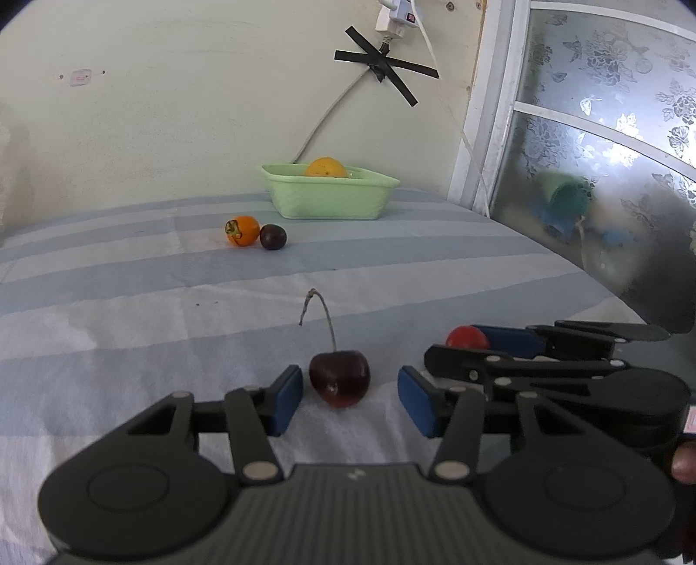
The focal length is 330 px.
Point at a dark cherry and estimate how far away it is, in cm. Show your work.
Position in the image: (274, 238)
Edges: (259, 237), (286, 237)
Size in the image = 286 - 259 = 27 px
Actual size: about 2.5 cm
Distance = focal length * actual size / size in the image = 330 * 2.5 / 27 = 30.6 cm
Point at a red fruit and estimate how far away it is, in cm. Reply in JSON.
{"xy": [465, 336], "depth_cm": 18.6}
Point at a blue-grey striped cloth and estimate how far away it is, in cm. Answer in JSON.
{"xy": [124, 307], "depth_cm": 18.8}
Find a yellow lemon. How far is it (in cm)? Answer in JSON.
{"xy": [322, 167], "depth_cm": 45.1}
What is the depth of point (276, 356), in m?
0.180
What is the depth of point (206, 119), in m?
0.405
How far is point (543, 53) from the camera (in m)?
0.452
